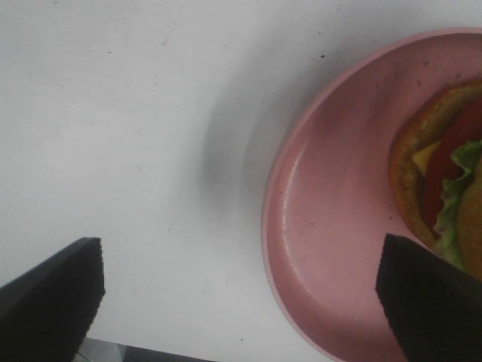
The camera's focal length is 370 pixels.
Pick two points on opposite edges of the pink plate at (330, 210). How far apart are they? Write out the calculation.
True size ≈ 17.9 cm
Edges: (316, 348), (398, 41)
Apparent size = sqrt((398 - 316)^2 + (348 - 41)^2) = 318 px
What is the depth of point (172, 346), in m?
0.25
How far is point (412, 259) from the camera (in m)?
0.10
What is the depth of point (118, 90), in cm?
21.3
